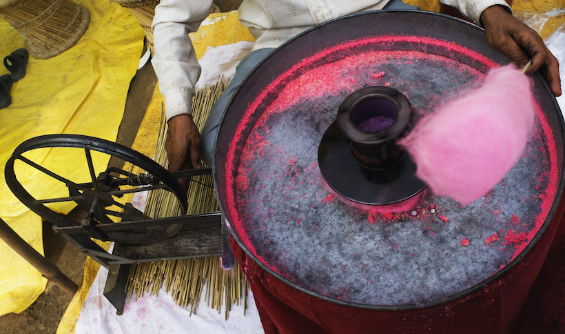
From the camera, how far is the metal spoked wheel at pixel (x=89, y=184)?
~112.4 cm

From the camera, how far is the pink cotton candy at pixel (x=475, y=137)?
~79.2 cm

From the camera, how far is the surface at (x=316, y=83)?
~95.4 cm

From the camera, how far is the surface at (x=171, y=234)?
~121.8 cm

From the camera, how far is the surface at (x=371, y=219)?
~78.9 cm

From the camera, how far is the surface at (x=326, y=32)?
~93.4 cm

